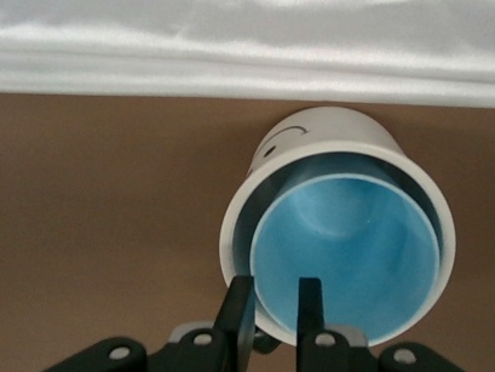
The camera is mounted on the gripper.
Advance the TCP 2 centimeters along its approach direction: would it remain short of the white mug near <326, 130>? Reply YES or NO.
YES

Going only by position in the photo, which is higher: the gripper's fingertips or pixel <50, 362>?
The gripper's fingertips

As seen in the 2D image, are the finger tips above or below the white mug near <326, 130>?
Below

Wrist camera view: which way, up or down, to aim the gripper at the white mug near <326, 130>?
Up

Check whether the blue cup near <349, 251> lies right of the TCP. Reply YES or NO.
YES

